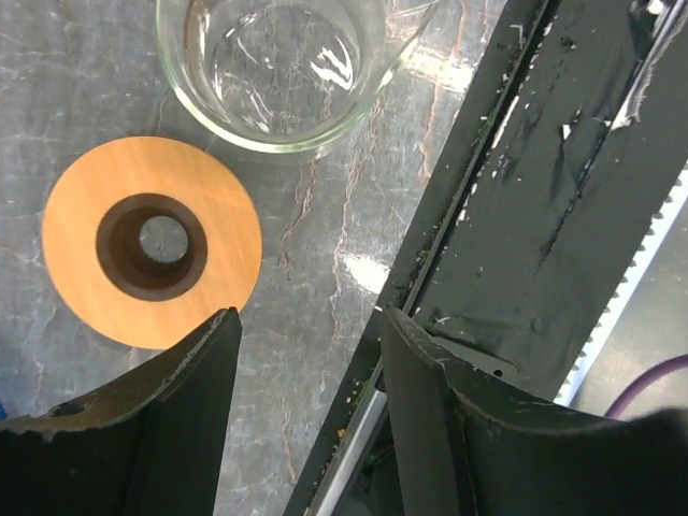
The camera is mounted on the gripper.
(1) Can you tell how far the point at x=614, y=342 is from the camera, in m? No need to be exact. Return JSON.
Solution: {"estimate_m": 0.32}
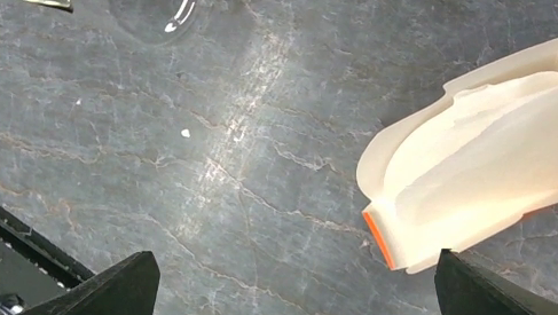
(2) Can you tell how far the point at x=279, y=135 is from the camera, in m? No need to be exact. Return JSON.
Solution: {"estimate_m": 0.36}
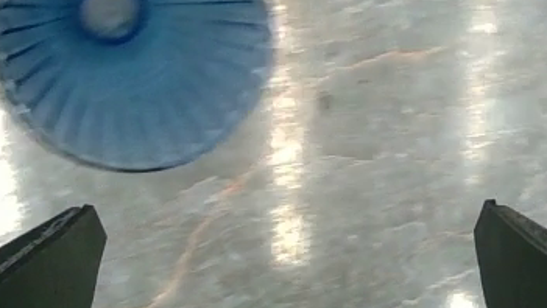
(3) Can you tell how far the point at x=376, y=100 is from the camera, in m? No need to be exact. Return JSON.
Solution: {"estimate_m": 0.36}
